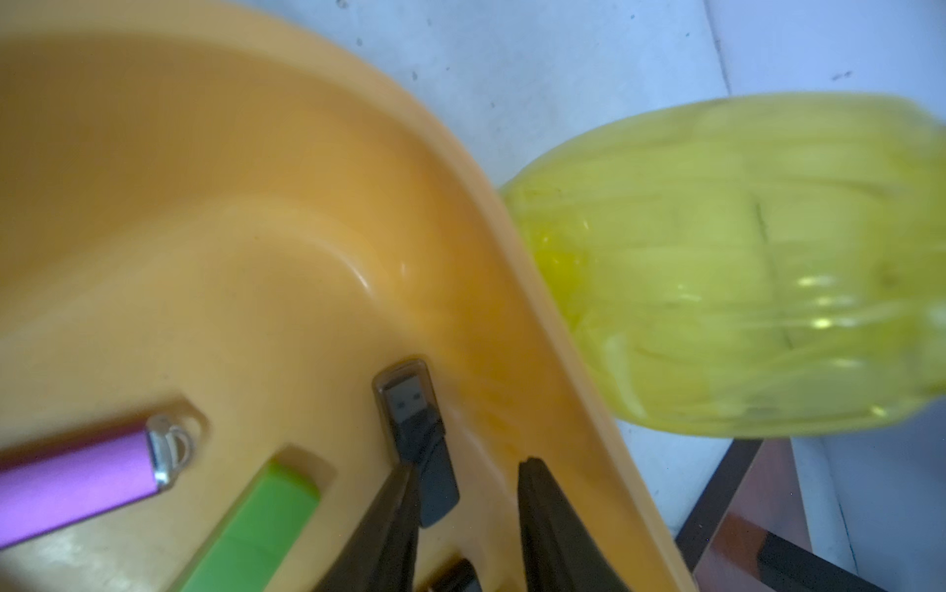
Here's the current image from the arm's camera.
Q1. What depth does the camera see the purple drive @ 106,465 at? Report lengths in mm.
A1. About 75 millimetres.

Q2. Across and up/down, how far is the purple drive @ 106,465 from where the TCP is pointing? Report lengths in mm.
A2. 82 millimetres left, then 21 millimetres up.

